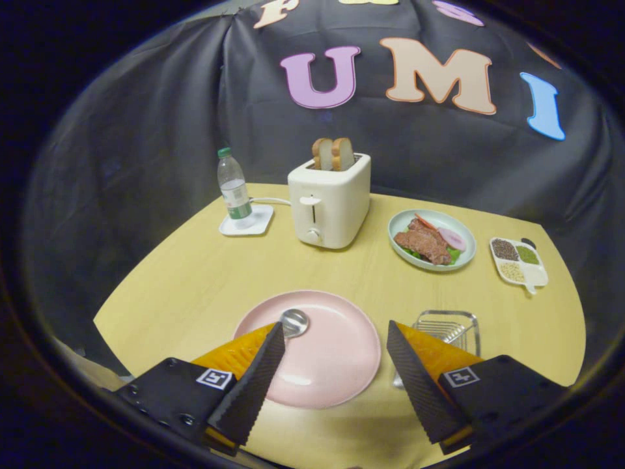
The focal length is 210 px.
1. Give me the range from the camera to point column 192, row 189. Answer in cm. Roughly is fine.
87 cm.
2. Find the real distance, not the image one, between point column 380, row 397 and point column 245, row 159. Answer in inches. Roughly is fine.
39 in.
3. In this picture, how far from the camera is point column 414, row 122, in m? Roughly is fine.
0.49 m.
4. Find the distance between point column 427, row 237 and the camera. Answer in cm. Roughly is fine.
39 cm.
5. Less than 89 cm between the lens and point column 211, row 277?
Yes.
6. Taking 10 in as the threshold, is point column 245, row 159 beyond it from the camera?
Yes.
